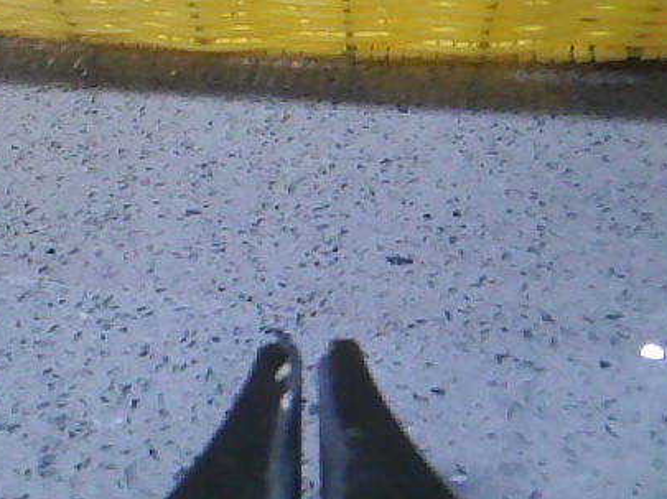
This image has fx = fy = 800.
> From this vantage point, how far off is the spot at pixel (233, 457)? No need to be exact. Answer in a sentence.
It's 8 centimeters away.
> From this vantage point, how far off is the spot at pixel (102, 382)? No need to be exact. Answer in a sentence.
It's 17 centimeters away.
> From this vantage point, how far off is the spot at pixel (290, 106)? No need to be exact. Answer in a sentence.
It's 24 centimeters away.
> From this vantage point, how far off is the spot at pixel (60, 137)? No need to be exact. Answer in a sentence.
It's 23 centimeters away.
